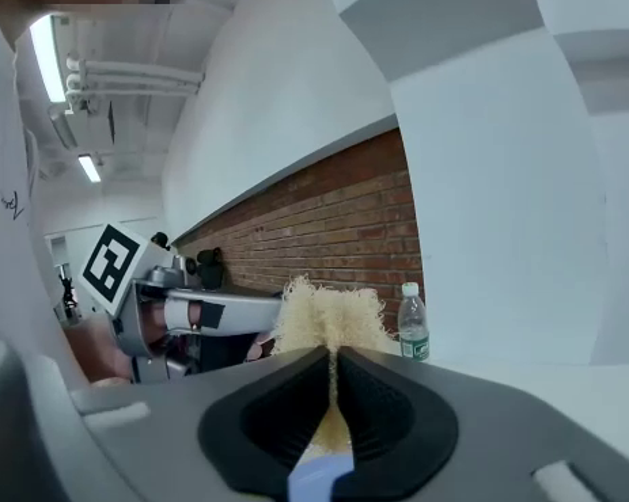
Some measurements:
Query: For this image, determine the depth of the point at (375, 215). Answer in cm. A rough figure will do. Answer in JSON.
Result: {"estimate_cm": 74}
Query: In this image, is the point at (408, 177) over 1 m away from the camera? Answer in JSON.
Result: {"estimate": false}
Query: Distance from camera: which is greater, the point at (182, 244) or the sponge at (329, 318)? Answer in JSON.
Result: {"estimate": "point at (182, 244)"}
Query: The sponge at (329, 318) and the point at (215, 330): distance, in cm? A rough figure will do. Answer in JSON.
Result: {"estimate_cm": 9}
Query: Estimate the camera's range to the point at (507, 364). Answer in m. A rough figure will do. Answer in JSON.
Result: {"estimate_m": 0.31}
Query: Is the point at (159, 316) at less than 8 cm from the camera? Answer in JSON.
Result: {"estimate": false}
